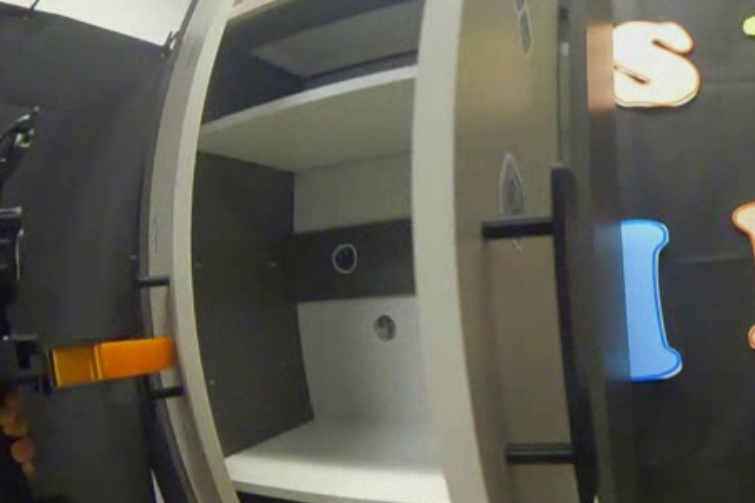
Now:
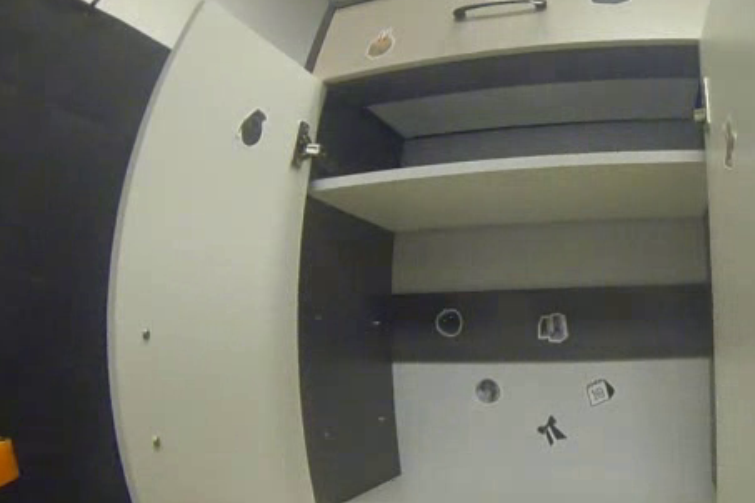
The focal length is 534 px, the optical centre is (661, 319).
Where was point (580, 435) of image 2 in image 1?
hidden
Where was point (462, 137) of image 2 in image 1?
[354, 70]
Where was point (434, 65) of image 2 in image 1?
[293, 2]
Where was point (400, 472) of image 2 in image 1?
[309, 419]
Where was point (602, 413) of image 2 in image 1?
hidden
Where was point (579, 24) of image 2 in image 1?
out of view
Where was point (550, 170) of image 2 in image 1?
[386, 87]
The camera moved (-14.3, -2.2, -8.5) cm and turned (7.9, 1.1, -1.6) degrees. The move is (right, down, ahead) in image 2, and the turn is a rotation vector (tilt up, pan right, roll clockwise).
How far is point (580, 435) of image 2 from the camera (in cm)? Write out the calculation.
In image 1: hidden, so can't triangulate
Estimated depth ≈ 72.7 cm
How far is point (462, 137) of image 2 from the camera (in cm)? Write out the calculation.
In image 1: (354, 70)
Lens distortion: too large to triangulate
Estimated depth ≈ 72.2 cm
